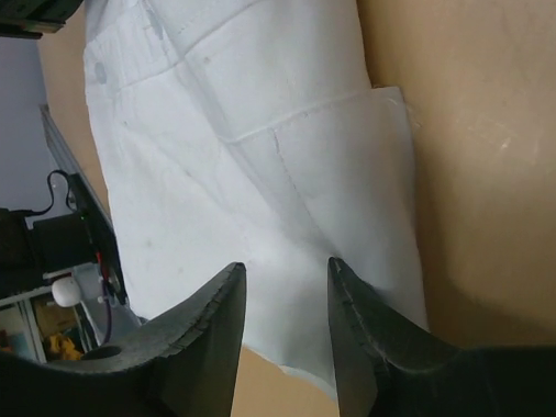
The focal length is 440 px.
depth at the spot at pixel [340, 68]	12 cm
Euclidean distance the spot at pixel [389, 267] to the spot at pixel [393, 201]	2 cm
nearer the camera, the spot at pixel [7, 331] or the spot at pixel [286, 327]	the spot at pixel [286, 327]
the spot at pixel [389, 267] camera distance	12 cm
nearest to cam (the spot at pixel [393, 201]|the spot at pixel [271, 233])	the spot at pixel [393, 201]
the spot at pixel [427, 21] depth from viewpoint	10 cm
